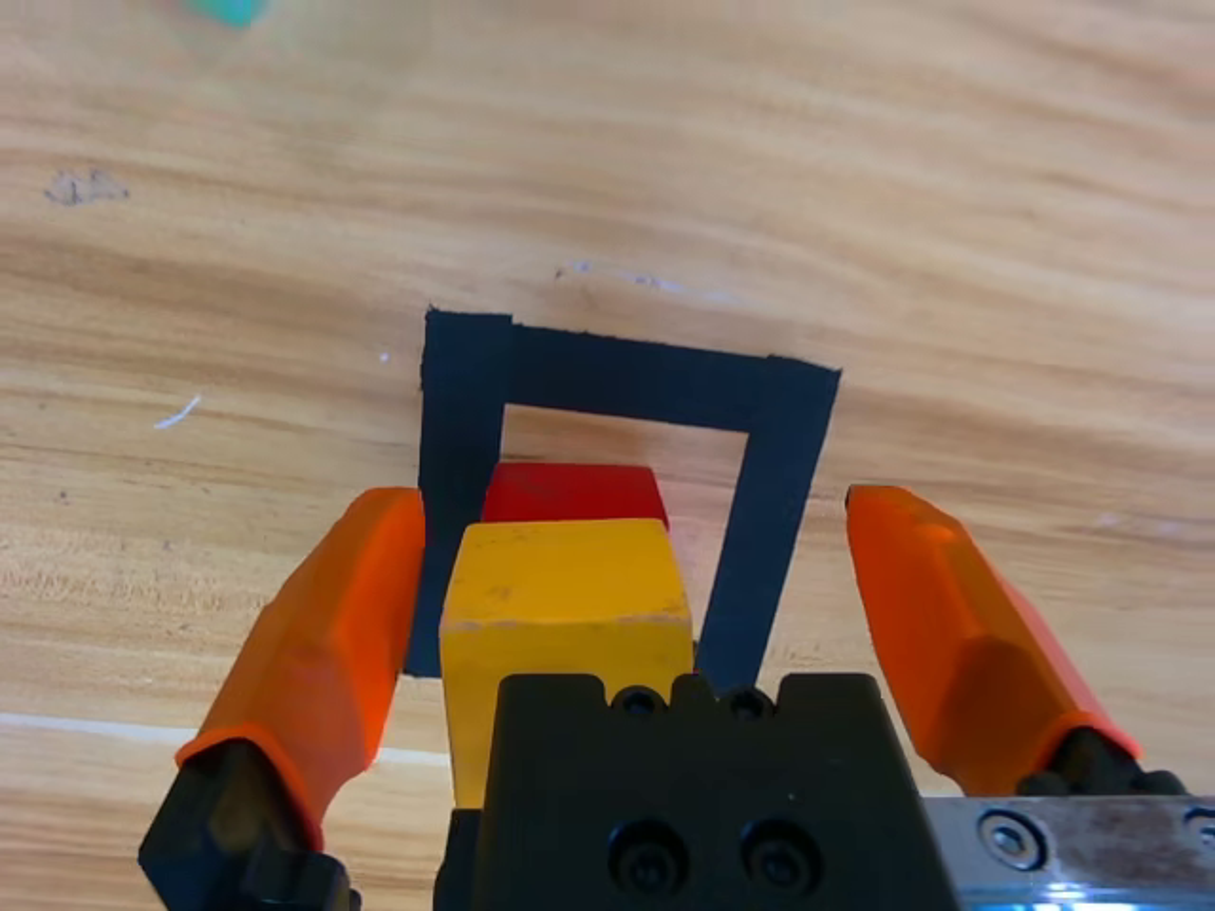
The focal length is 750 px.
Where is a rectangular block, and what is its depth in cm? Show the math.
Position in the image: (545, 596)
Edges: (443, 668), (692, 652)
Apparent span = sqrt((692 - 443)**2 + (668 - 652)**2) = 250 px
Actual span ~ 4.0 cm
Depth = focal length * actual span / apparent span = 750 * 4.0 / 250 = 12.0 cm
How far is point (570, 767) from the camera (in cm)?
6.7
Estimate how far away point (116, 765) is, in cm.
21.6
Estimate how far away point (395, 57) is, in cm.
15.7
